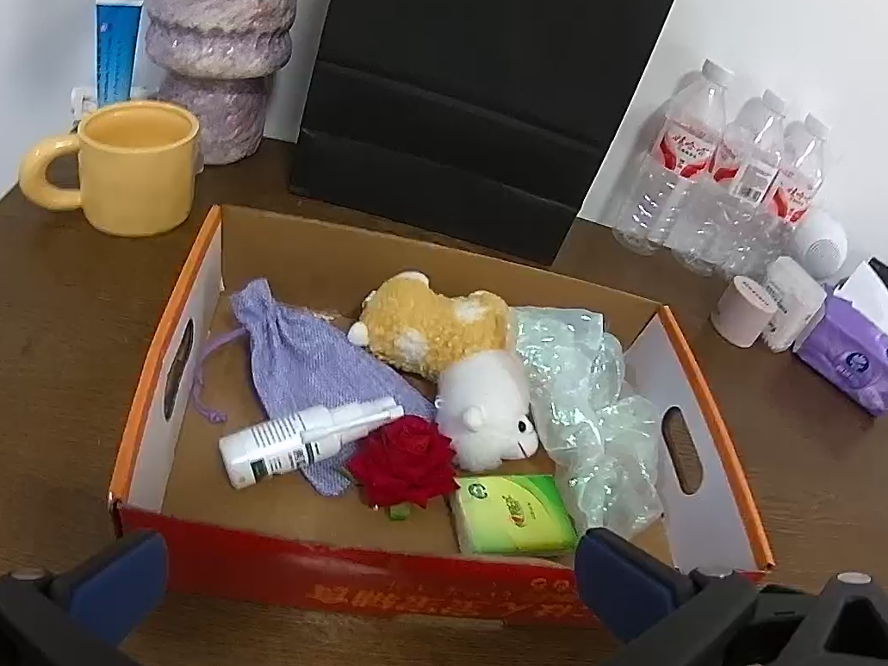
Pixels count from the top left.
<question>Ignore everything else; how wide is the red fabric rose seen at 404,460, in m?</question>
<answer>0.054</answer>
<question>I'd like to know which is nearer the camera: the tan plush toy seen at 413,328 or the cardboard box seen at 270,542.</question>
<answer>cardboard box</answer>
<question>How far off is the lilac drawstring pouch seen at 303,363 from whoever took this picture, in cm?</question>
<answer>38.6</answer>
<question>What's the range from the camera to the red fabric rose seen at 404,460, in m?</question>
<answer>0.338</answer>
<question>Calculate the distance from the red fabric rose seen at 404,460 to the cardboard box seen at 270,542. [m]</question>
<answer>0.109</answer>
